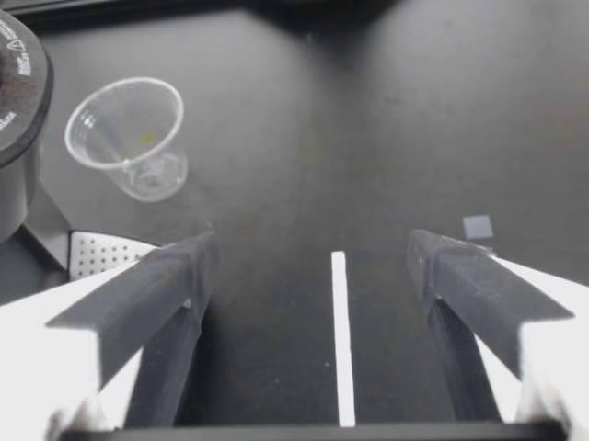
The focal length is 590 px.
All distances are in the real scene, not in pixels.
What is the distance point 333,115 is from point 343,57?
0.234ft

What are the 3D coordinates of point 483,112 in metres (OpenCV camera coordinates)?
(0.142, -0.088, 0.489)

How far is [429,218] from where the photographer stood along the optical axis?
442mm

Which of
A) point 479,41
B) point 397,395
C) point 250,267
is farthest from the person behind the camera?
point 479,41

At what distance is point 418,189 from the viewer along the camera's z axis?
18.00 inches

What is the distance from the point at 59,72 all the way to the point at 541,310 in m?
0.613

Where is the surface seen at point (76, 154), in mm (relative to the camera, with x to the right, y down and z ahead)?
(-176, -47, 436)

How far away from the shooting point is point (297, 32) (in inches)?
22.60

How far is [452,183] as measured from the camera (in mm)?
456

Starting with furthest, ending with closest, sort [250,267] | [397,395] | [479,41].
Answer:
[479,41] > [250,267] > [397,395]

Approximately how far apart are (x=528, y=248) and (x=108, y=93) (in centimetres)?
34.7

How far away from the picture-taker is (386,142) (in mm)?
487

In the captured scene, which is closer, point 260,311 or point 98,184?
point 260,311

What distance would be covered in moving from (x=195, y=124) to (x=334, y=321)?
230 mm

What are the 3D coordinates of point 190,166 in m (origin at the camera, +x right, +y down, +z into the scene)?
(-0.105, -0.044, 0.502)

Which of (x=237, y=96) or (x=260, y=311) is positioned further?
(x=237, y=96)

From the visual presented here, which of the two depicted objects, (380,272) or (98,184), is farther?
(98,184)

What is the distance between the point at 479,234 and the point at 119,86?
0.306 meters

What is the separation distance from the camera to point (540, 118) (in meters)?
0.478

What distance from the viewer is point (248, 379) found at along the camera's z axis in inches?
15.49

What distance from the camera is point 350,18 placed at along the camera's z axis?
0.574 meters

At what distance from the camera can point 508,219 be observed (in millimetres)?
432

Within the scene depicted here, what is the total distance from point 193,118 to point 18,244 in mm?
197
